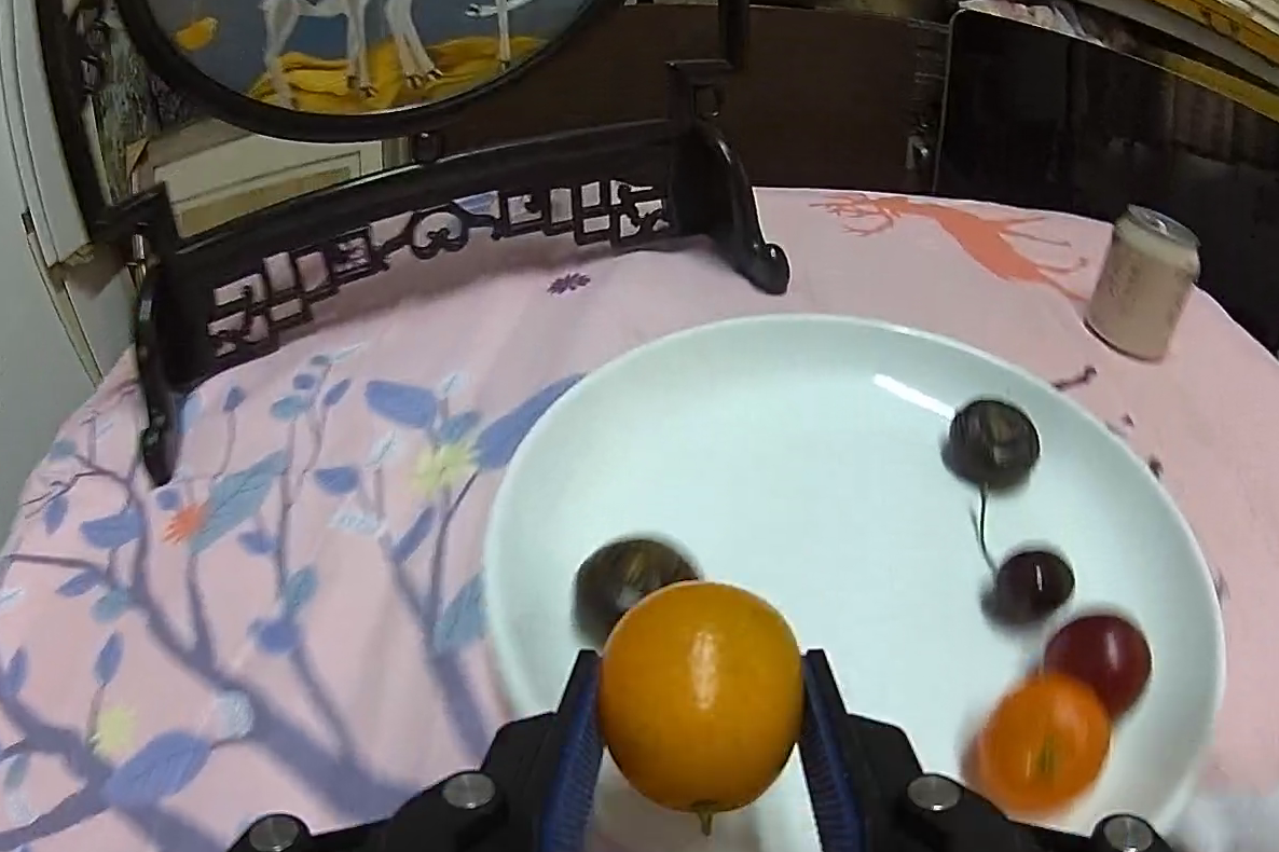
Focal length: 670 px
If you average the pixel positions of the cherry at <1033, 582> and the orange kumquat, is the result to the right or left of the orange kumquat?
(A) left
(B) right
B
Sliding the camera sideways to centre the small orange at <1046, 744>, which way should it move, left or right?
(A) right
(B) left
A
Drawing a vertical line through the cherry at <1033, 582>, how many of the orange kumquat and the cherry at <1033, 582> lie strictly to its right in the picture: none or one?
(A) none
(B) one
A
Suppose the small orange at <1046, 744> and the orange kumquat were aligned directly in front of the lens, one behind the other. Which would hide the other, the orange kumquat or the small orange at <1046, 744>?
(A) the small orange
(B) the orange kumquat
B
